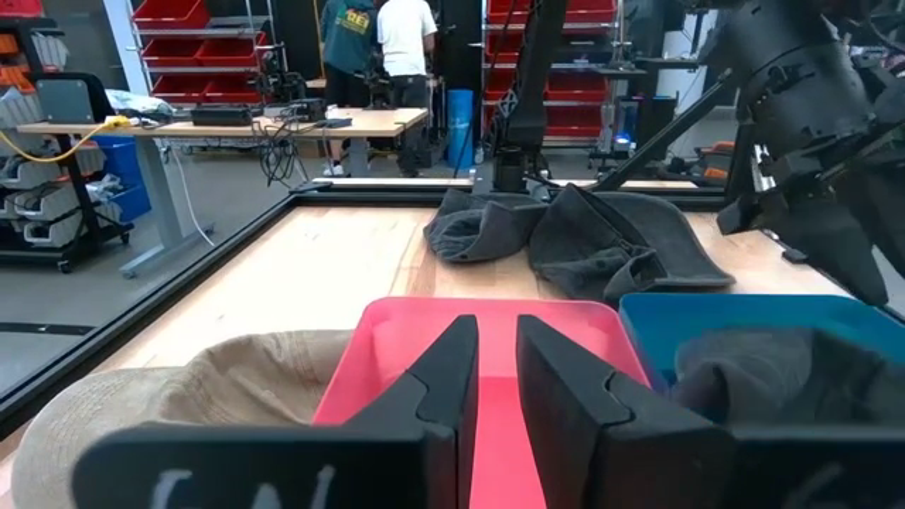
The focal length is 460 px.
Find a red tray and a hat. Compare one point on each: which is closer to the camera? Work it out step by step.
Red tray: at (167, 51), depth ≈ 496.1 cm
Hat: at (252, 382), depth ≈ 31.7 cm
Compare the depths: 31.7 < 496.1
Closer: hat
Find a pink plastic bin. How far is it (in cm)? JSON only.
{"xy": [403, 323], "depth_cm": 35.9}
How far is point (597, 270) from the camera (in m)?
0.494
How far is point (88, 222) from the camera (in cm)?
329.0
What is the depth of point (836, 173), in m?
0.272
